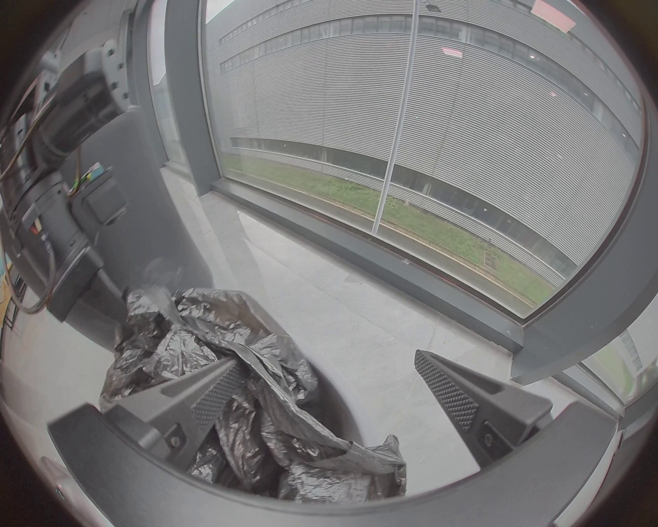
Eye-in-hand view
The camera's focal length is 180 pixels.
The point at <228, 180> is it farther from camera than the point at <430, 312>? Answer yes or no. yes
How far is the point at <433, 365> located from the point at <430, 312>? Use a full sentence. Measured in 3D, the distance from the point at <433, 365> to the point at <430, 312> is 39.5 cm.
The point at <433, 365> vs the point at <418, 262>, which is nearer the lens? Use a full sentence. The nearer to the camera, of the point at <433, 365> and the point at <418, 262>, is the point at <433, 365>.
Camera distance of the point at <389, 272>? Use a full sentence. The point at <389, 272> is at a depth of 43.4 cm.
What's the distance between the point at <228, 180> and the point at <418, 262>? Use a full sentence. The point at <228, 180> and the point at <418, 262> are 91.0 cm apart.
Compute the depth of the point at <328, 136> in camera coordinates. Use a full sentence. In camera coordinates, the point at <328, 136> has a depth of 39.4 cm.
